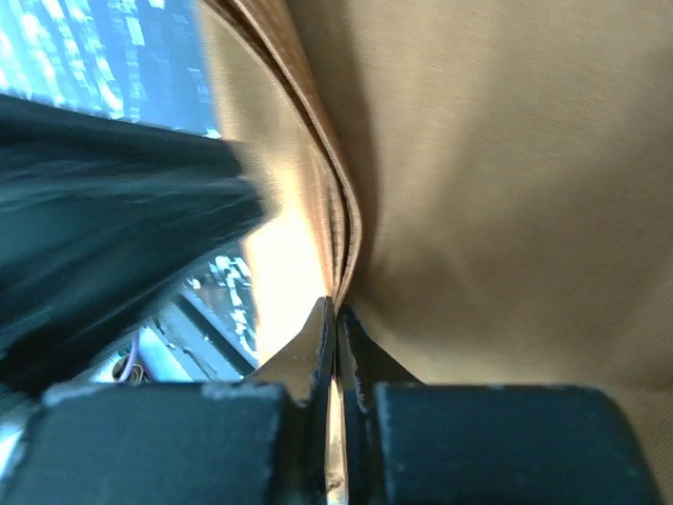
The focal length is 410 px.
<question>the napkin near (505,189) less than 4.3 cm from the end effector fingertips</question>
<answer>No.</answer>
